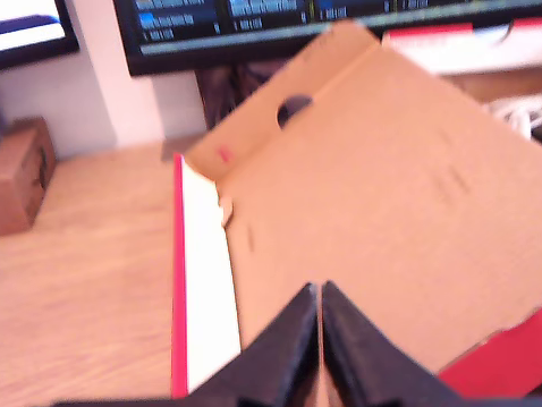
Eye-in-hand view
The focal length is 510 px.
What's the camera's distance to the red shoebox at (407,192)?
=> Roughly 0.280 m.
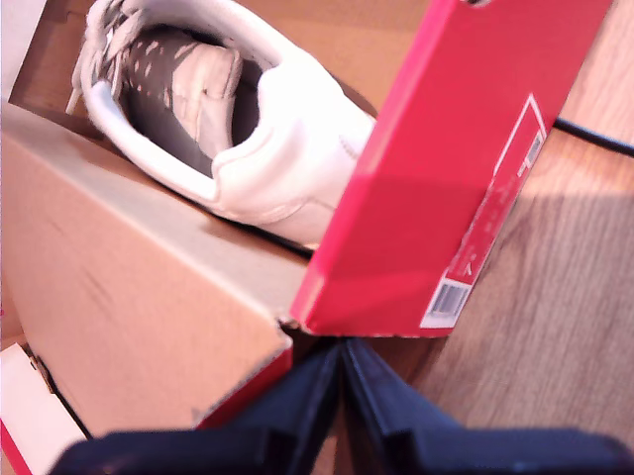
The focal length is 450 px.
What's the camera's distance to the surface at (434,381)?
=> Roughly 0.193 m.
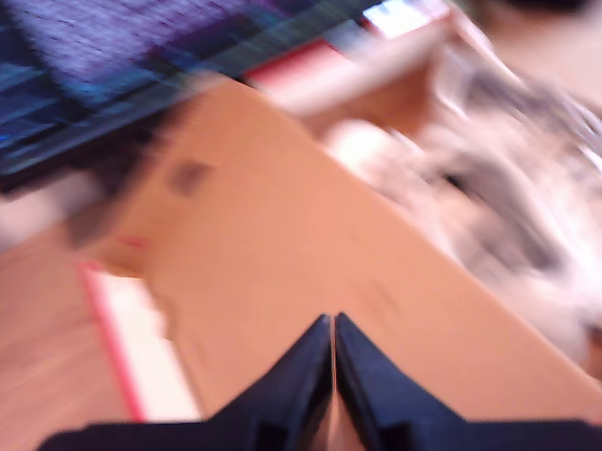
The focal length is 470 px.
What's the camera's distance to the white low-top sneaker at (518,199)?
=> Roughly 0.308 m.
